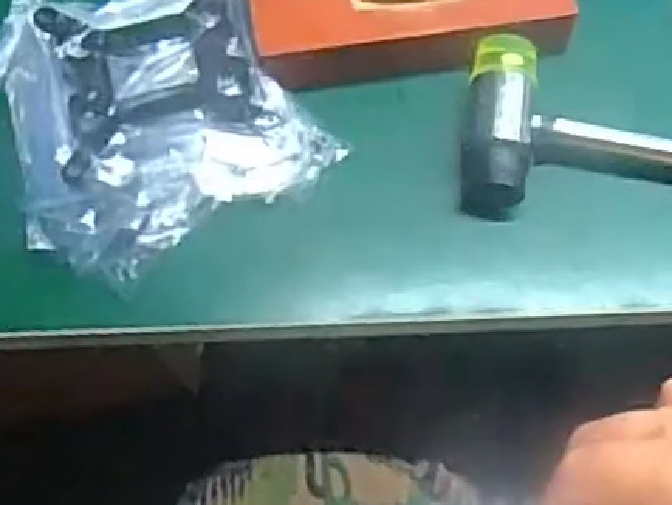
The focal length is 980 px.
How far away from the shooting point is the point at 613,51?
436mm

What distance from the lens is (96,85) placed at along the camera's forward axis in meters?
0.421

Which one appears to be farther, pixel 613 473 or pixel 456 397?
pixel 456 397

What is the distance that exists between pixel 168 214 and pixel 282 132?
0.187 feet

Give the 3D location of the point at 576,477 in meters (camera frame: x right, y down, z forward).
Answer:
(0.083, 0.078, 0.337)

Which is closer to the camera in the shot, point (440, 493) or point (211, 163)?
point (211, 163)

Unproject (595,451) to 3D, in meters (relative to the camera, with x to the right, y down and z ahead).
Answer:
(0.090, 0.069, 0.339)

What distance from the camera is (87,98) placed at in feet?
1.375

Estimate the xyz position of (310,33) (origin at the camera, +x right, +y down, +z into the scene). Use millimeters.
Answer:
(-11, -93, 414)

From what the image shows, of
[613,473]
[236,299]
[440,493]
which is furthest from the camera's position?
[440,493]

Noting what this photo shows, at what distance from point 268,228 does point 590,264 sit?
0.136m

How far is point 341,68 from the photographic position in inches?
16.55

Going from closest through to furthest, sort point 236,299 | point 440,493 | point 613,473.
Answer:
point 613,473 < point 236,299 < point 440,493

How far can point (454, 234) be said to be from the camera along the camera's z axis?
0.415 metres

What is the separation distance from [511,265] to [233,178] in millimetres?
121

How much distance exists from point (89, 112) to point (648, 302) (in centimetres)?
24.4

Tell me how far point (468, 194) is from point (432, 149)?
2.9 centimetres

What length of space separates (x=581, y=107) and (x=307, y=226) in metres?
0.134

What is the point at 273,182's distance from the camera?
1.335 ft

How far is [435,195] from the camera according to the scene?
0.420 m

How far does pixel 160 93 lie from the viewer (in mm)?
420

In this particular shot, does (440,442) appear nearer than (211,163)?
No

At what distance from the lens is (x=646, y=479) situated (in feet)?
1.045
